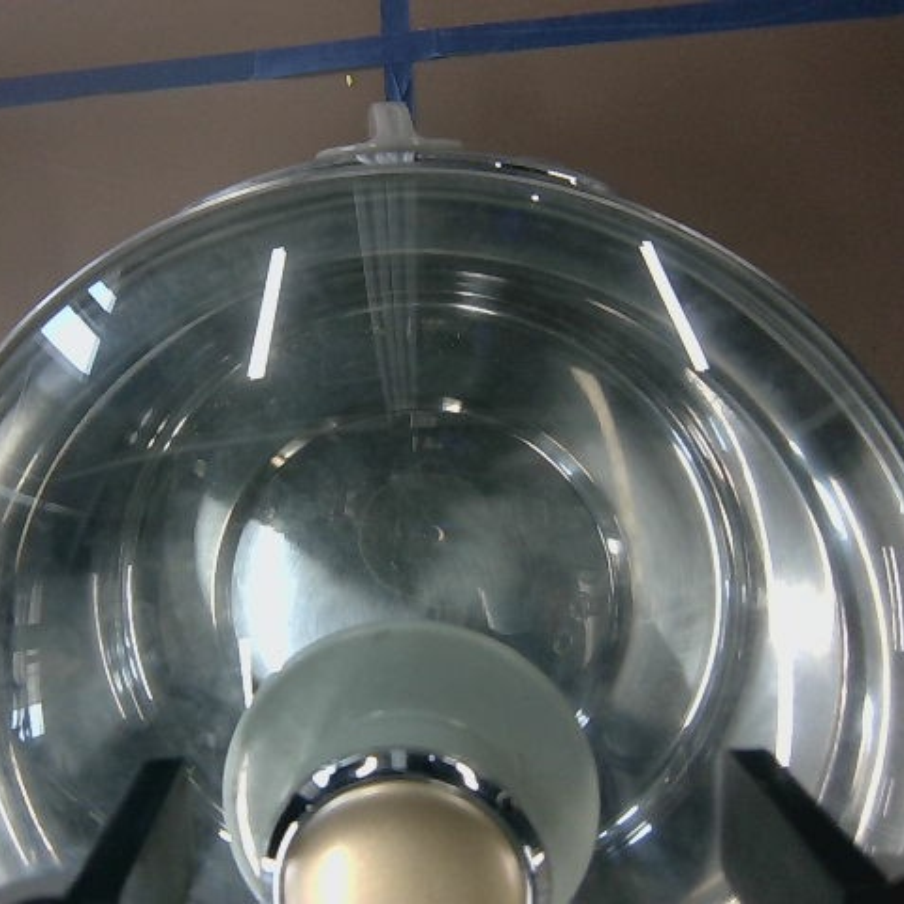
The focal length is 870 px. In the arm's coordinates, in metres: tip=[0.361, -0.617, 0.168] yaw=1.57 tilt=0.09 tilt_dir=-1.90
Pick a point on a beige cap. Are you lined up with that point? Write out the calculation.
Beige cap: pixel (405, 852)
Spot straight below the gripper: (448, 773)
Gap right in the picture ≈ -0.006 m
Gap up in the picture ≈ 0.001 m
Picture right, in the arm's axes = (cos(yaw), sin(yaw)) = (cos(1.57), sin(1.57)) = (0.001, 1.000)
Picture up, in the arm's axes = (-sin(yaw), cos(yaw)) = (-1.000, 0.001)
Move = gap right · picture right + gap up · picture up = -0.006 · (0.001, 1.000) + 0.001 · (-1.000, 0.001) = (-0.001, -0.006) m
Target = tip + move = (0.361, -0.617) + (-0.001, -0.006) = (0.360, -0.623) m
Distance to move = √((-0.001)² + (-0.006)²) = 0.006 m
Lined up (within 0.02 m)? 0.006 < 0.02, so yes
